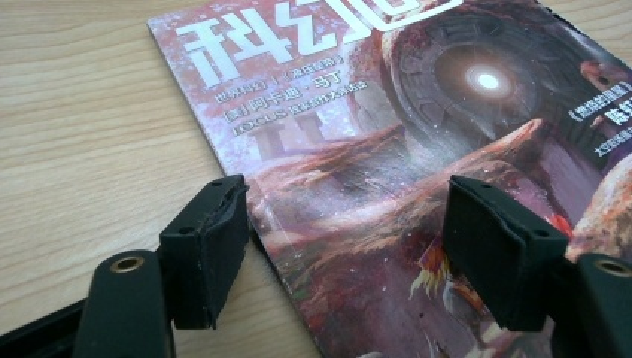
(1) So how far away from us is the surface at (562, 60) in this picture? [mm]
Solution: 152 mm.
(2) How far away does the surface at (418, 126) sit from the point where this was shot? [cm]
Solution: Estimated at 11.9 cm.
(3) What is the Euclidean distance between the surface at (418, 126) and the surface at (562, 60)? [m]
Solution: 0.093 m or so.
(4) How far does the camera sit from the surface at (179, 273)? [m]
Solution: It's 0.065 m away.
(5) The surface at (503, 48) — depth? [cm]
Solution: Its depth is about 15.5 cm.
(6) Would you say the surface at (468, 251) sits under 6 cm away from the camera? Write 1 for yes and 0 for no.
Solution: 0
